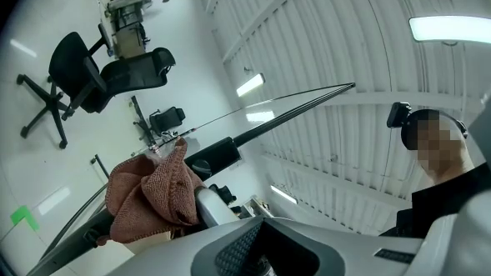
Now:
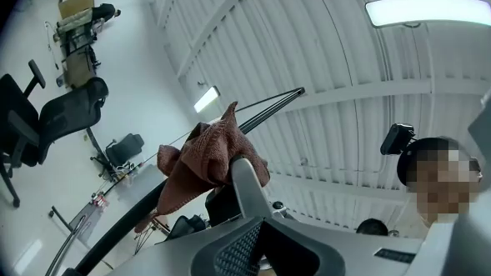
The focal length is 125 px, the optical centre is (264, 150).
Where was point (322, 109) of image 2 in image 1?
[360, 109]
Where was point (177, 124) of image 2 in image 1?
[219, 104]
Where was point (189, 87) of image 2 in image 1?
[233, 71]
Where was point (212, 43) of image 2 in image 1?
[262, 33]
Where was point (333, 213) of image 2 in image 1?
[350, 214]
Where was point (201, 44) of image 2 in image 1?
[250, 33]
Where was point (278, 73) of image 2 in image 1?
[324, 69]
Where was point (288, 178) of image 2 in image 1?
[314, 172]
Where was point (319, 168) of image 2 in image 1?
[348, 166]
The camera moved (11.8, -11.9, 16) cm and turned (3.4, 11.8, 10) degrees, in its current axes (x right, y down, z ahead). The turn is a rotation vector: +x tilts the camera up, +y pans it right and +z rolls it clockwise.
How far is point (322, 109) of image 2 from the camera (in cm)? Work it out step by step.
Same point in image 1: (360, 109)
Lens distortion: too large to triangulate
Depth ~ 144.0 cm
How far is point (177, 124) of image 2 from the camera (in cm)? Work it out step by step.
Same point in image 1: (219, 104)
Lens distortion: too large to triangulate
Depth ~ 296.7 cm
